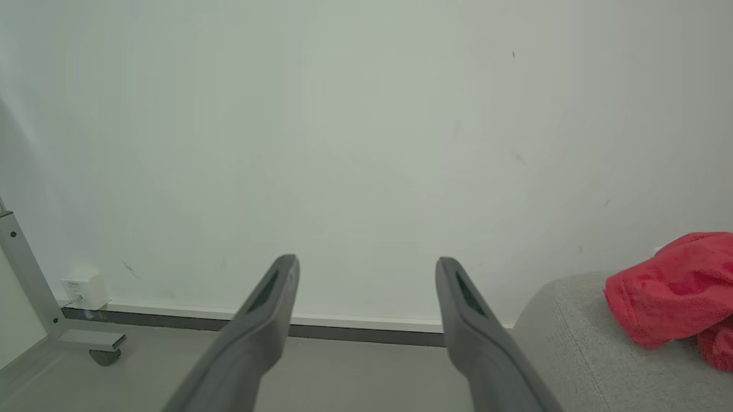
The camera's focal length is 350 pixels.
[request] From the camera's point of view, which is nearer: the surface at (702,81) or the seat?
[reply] seat
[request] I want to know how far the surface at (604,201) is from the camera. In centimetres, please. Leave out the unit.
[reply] 59.5
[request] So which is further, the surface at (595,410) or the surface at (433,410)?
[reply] surface at (433,410)
